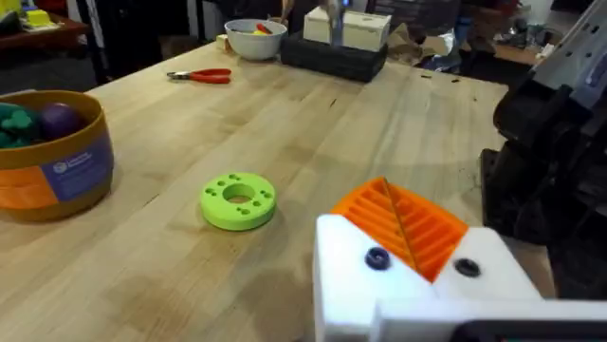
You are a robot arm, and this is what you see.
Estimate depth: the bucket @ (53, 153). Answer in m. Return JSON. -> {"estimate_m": 0.331}
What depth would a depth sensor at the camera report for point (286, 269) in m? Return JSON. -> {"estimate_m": 0.350}
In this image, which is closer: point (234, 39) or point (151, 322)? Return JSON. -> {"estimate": "point (151, 322)"}
